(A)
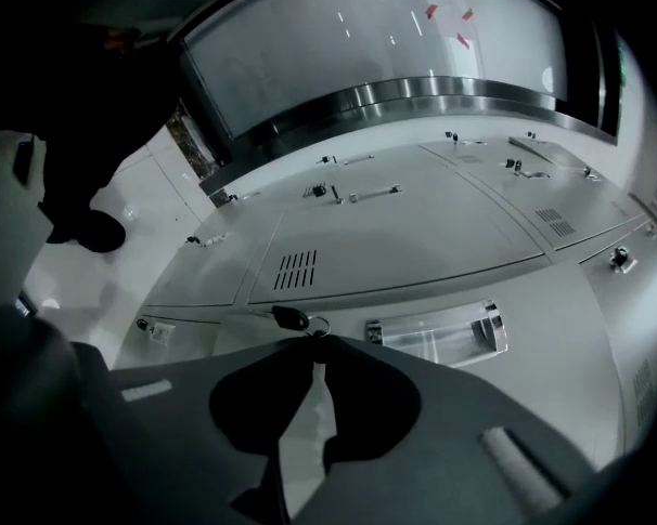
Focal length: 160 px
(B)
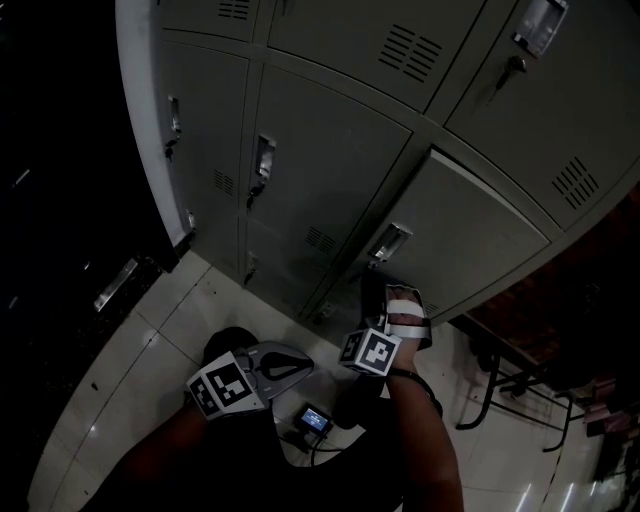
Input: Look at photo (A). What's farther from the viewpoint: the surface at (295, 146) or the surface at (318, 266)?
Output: The surface at (295, 146).
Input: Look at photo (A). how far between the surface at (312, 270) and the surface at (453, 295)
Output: ~7.1in.
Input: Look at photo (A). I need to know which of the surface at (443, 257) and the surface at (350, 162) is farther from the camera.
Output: The surface at (350, 162).
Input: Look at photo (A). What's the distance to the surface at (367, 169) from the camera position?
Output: ~16.9in.
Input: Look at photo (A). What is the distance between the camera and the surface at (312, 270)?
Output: ~9.4in.
